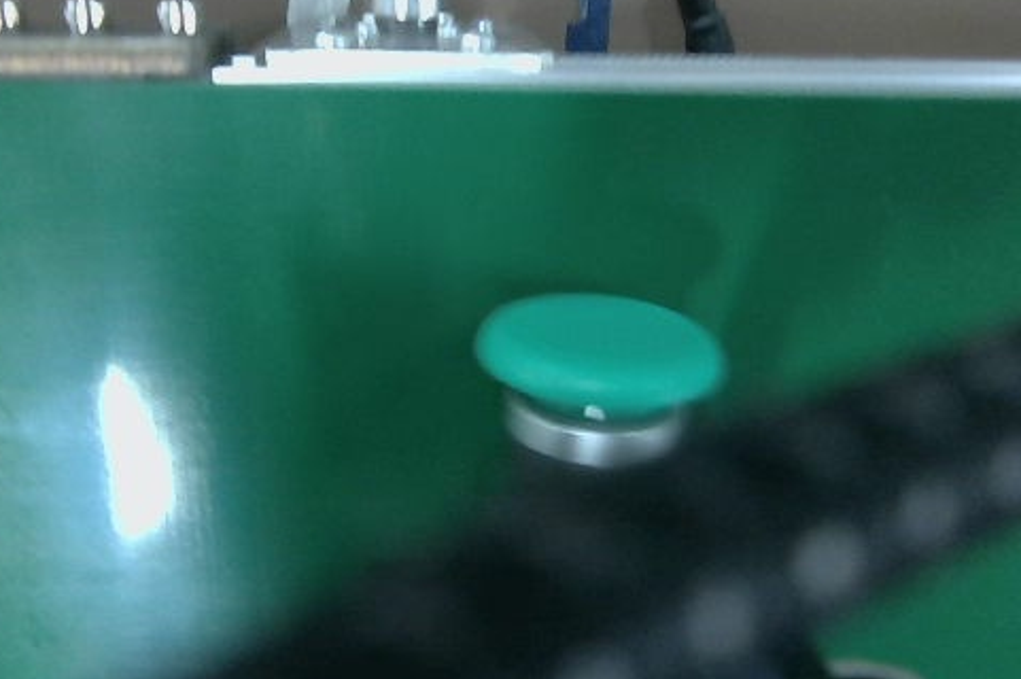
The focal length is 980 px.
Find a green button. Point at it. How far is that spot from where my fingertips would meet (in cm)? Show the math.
Where the fingertips would meet: at (559, 613), depth: about 16.0 cm
Green button: at (620, 357), depth: about 15.9 cm
Ahead = object depth - fingertip depth = 15.9 - 16.0 = -0.1 cm
Right of the fingertips: about 1.0 cm
Down from the fingertips: about -4.2 cm
Straight-line distance = sqrt(ahead^2 + right^2 + down^2) = sqrt((-0.1)^2 + 1.0^2 + (-4.2)^2) = 4.3 cm
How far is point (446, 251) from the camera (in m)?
0.17
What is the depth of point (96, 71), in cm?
15.6
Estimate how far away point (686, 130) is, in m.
0.17
